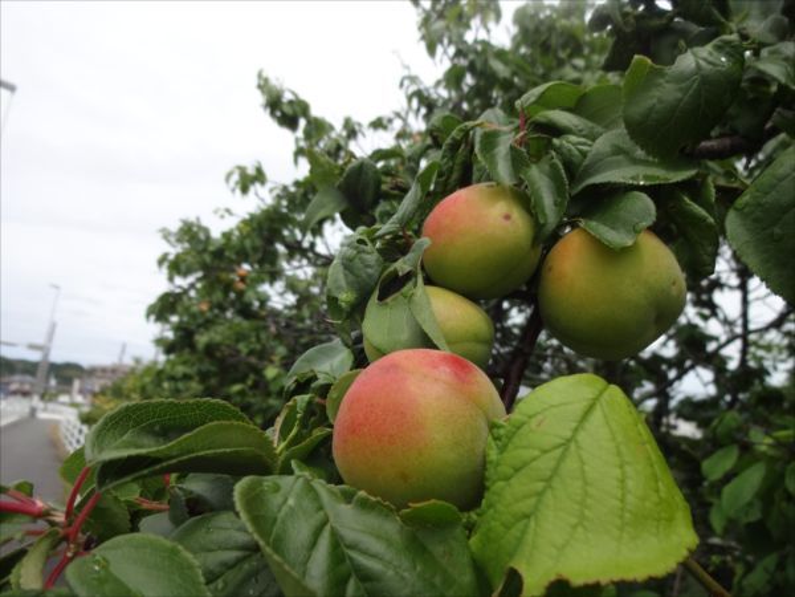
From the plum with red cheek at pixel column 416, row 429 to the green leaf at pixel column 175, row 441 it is 6.8 centimeters.
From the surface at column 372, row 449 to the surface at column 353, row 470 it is 1.0 centimeters.
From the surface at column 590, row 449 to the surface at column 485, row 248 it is 10.5 centimeters.
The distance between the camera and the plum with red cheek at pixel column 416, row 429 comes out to 25.5 centimeters.
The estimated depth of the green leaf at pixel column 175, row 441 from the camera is 22.9 centimeters.
